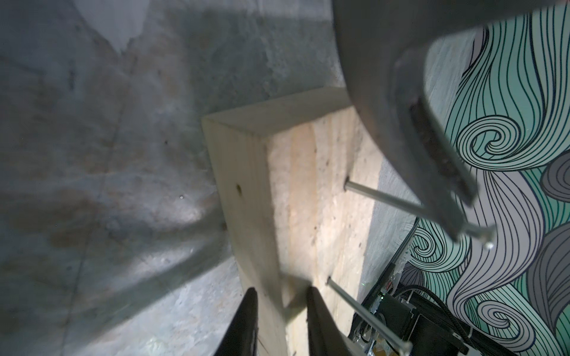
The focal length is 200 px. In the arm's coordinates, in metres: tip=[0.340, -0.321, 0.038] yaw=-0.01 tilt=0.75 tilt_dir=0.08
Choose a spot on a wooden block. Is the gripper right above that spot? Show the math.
Wooden block: pixel (288, 146)
Spot straight below the gripper: (281, 294)
Error right in the picture ~ -0.008 m, ignoring height (the point only appears right of the landing spot because of the viewpoint)
Error up in the picture ~ 0.070 m
Picture right, in the arm's axes = (cos(yaw), sin(yaw)) = (cos(-0.01), sin(-0.01)) = (1.000, -0.010)
Picture up, in the arm's axes = (-sin(yaw), cos(yaw)) = (0.010, 1.000)
Move = error right * picture right + error up * picture up = -0.008 * (1.000, -0.010) + 0.070 * (0.010, 1.000) = (-0.007, 0.070) m
Goal = tip + move = (0.340, -0.321) + (-0.007, 0.070) = (0.333, -0.251) m
Distance to move = sqrt((-0.007)**2 + 0.070**2) = 0.070 m
Lined up (within 0.02 m)? 0.070 >= 0.02, so no
